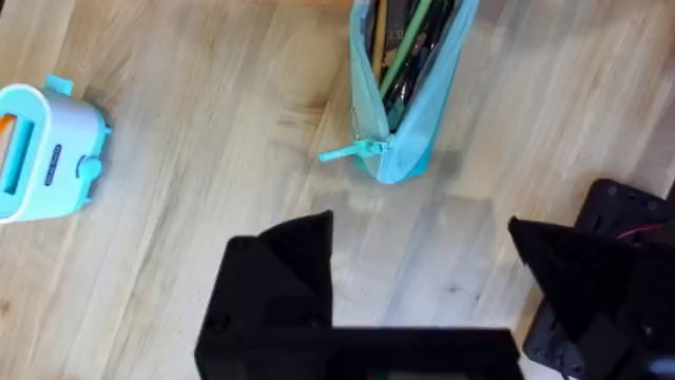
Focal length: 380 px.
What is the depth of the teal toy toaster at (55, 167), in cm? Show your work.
Actual size ≈ 15.0 cm
Edges: (55, 77), (55, 216)
Size in pixels = 216 − 77 = 139 px
Depth = focal length × actual size ÷ size in pixels = 380 × 15.0 ÷ 139 = 41.0 cm
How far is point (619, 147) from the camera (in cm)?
39.1
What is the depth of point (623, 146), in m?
0.391
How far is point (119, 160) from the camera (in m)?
0.450
